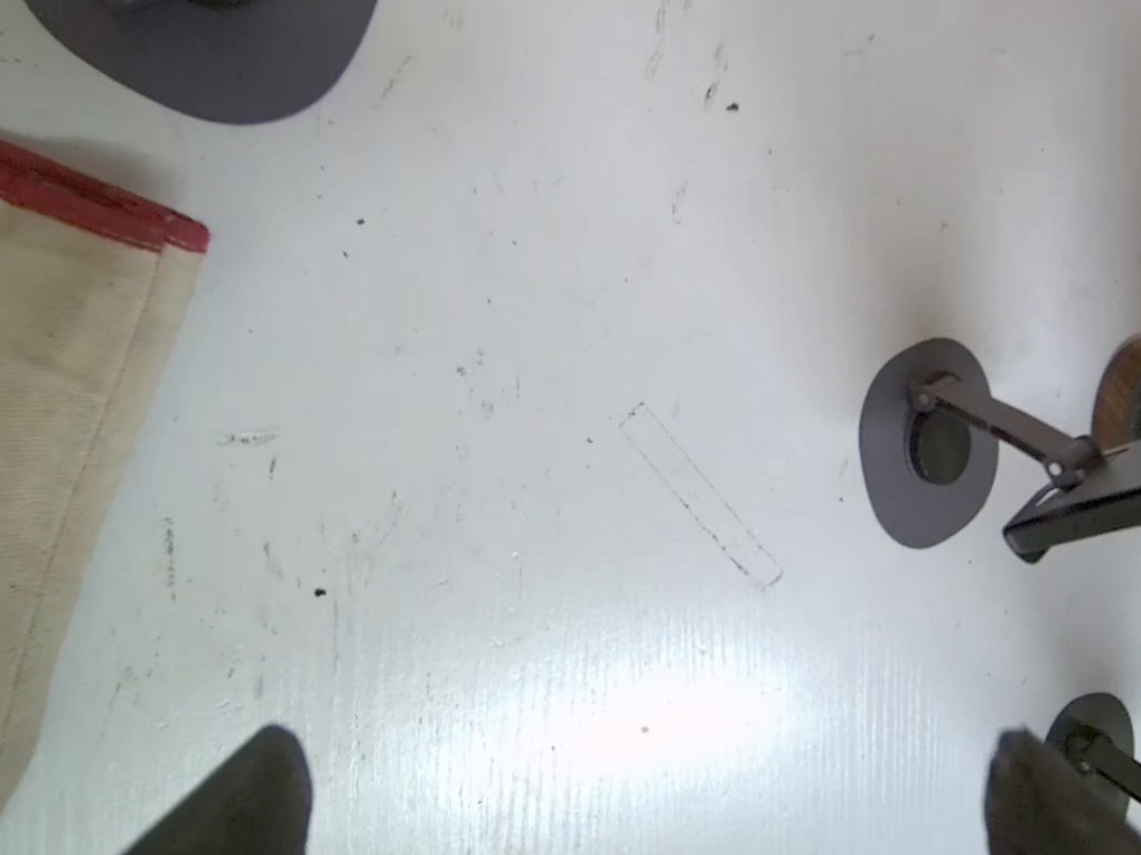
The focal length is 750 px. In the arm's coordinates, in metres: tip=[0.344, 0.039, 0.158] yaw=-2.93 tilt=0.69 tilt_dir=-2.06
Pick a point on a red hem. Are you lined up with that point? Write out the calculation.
Red hem: at (7, 169)
Where the gripper would land if it went straight down: (412, 550)
Gap right in the picture ~ -0.094 m
Gap up in the picture ~ 0.094 m
Picture right, in the arm's axes = (cos(yaw), sin(yaw)) = (cos(-2.93), sin(-2.93)) = (-0.978, -0.210)
Picture up, in the arm's axes = (-sin(yaw), cos(yaw)) = (0.210, -0.978)
Move = gap right * picture right + gap up * picture up = -0.094 * (-0.978, -0.210) + 0.094 * (0.210, -0.978) = (0.112, -0.072) m
Target = tip + move = (0.344, 0.039) + (0.112, -0.072) = (0.456, -0.033) m
Distance to move = sqrt(0.112**2 + (-0.072)**2) = 0.133 m
Lined up (within 0.02 m)? 0.133 >= 0.02, so no
